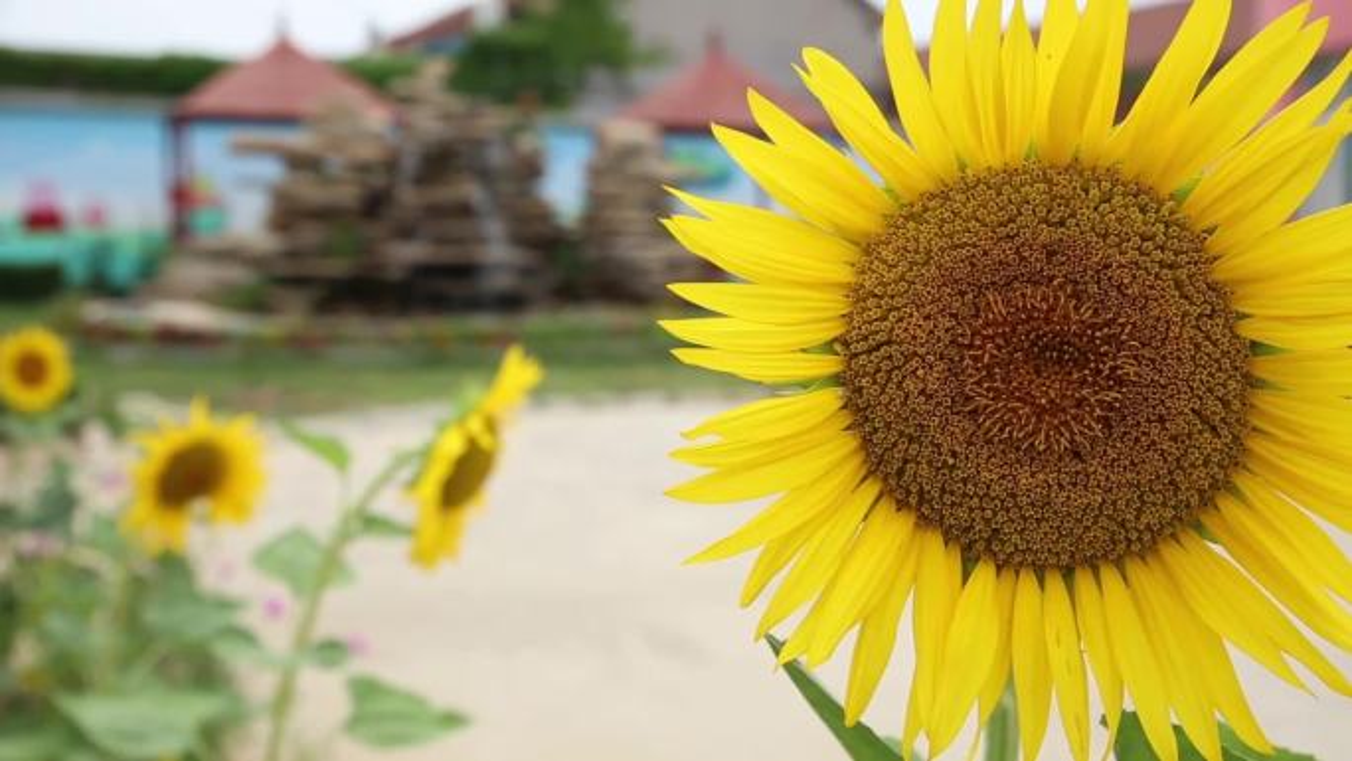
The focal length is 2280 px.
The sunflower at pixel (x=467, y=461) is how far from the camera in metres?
1.63 m.
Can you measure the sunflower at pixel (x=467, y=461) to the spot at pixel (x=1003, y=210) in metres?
0.50 m.
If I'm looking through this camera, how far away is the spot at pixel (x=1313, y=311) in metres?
1.29 m.
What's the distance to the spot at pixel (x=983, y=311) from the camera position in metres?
1.30 m.
